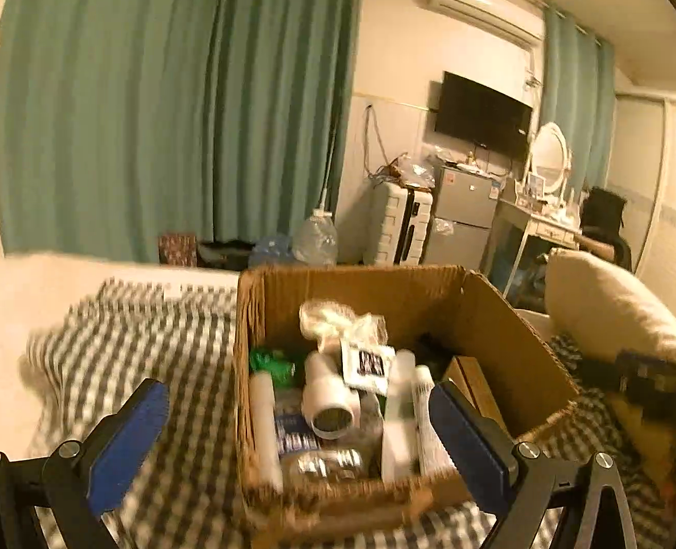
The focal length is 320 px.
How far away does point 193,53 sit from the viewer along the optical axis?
4.163ft

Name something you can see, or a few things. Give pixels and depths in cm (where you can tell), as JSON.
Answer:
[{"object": "white bottle", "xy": [328, 397], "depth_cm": 23.3}, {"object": "open cardboard box", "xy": [490, 330], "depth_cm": 32.1}, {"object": "green packet", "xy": [271, 364]}]

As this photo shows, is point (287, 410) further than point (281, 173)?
No

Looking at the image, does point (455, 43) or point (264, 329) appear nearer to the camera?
point (264, 329)

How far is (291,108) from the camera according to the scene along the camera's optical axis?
1712 millimetres

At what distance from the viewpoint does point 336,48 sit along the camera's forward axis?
60.01 inches

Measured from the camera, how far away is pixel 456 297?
0.376m

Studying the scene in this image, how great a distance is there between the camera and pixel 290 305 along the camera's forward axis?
1.036ft

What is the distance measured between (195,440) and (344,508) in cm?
20.6

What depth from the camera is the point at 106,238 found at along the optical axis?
93.2 centimetres

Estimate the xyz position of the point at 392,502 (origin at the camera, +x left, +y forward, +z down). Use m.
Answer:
(-0.033, 0.137, 0.121)

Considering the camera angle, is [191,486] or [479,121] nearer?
[191,486]

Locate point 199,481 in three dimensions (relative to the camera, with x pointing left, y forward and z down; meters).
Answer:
(0.122, 0.225, 0.191)

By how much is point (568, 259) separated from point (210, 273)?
26.10 inches

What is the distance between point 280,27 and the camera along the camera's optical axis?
1.429 metres

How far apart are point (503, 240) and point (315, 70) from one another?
156.8 centimetres

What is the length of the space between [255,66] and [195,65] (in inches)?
13.51

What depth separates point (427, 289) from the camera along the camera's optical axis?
14.27 inches
